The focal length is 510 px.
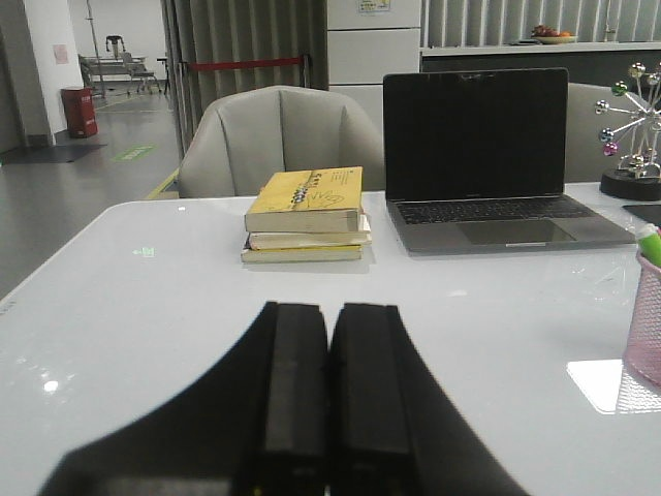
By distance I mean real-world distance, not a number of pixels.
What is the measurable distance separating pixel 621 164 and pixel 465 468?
955mm

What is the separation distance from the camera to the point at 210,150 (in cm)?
109.4

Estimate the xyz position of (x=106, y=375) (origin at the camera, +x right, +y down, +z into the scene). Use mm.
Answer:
(-192, 129, 437)

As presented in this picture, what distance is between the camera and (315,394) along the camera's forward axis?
8.5cm

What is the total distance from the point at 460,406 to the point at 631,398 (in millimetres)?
133

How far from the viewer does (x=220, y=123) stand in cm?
112.9

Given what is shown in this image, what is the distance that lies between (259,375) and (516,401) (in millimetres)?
360

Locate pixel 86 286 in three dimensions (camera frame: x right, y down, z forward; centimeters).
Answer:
(-28.8, 7.3, 60.0)

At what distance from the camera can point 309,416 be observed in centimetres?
7.9

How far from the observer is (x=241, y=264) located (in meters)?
0.644

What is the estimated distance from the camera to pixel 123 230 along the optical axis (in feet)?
2.522

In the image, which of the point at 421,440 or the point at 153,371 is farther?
the point at 153,371

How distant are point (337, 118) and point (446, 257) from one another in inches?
24.31

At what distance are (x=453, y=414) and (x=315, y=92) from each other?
1.184 metres

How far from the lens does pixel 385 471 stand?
0.069 meters

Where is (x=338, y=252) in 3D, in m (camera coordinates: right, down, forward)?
(0.009, 0.035, 0.640)

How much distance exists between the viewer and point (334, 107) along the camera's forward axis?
117.7 cm

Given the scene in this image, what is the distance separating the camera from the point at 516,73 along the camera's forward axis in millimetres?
810

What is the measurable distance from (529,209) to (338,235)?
1.085 ft

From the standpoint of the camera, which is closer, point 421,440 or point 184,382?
point 421,440

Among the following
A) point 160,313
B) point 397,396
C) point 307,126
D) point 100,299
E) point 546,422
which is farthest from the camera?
point 307,126

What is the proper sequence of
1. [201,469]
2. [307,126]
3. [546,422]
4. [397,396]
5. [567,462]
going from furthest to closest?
[307,126]
[546,422]
[567,462]
[397,396]
[201,469]

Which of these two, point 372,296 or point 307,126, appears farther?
point 307,126
